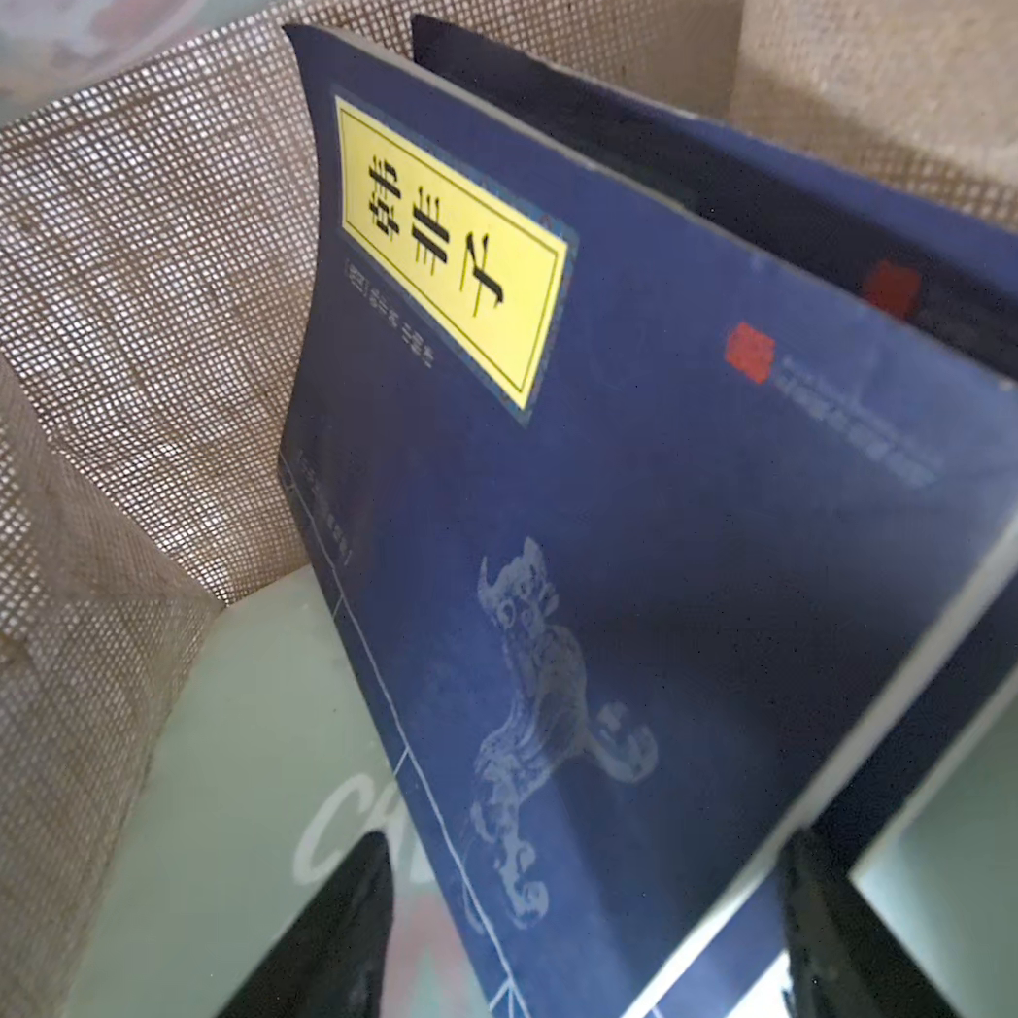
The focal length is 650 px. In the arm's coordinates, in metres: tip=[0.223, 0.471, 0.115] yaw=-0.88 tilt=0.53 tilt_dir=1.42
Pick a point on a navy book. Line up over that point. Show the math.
Navy book: at (671, 502)
Spot straight below the gripper: (621, 812)
Gap right in the picture ≈ 0.008 m
Gap up in the picture ≈ 0.049 m
Picture right, in the arm's axes = (cos(yaw), sin(yaw)) = (cos(-0.88), sin(-0.88)) = (0.637, -0.771)
Picture up, in the arm's axes = (-sin(yaw), cos(yaw)) = (0.771, 0.637)
Move = gap right × picture right + gap up × picture up = 0.008 × (0.637, -0.771) + 0.049 × (0.771, 0.637) = (0.043, 0.025) m
Target = tip + move = (0.223, 0.471) + (0.043, 0.025) = (0.266, 0.496) m
Distance to move = √(0.043² + 0.025²) = 0.050 m
Lined up before the move (within 0.02 m)? 0.050 ≥ 0.02, so no
